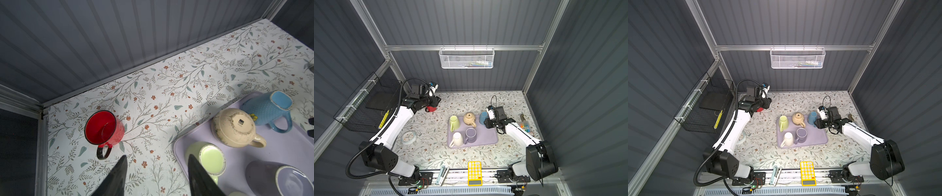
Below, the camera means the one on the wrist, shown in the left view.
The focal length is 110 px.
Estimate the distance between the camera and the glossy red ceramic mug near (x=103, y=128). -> 375 mm
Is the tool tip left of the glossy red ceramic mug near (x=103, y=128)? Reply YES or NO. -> NO
